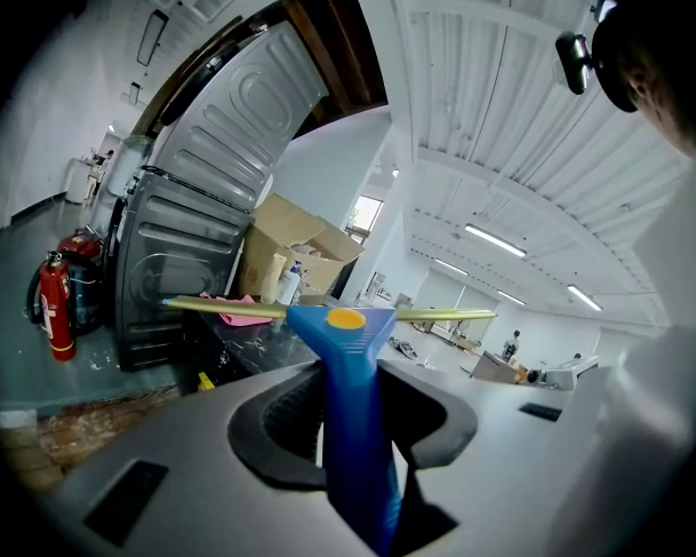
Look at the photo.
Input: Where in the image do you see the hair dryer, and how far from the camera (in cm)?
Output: Not in view.
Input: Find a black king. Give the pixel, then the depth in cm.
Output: No black king visible.
